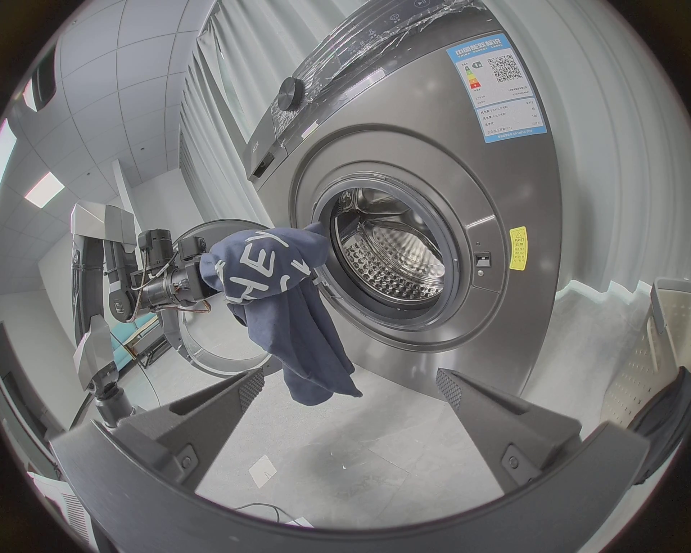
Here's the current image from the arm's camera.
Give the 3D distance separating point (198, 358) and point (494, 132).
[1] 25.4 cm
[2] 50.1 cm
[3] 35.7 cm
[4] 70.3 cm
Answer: [4] 70.3 cm
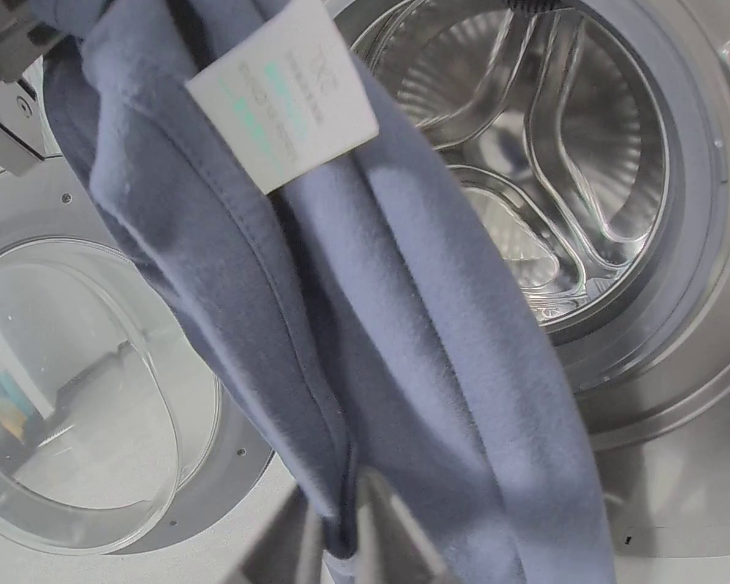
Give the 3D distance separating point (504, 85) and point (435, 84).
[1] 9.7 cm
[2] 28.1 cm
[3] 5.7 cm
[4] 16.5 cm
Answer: [1] 9.7 cm
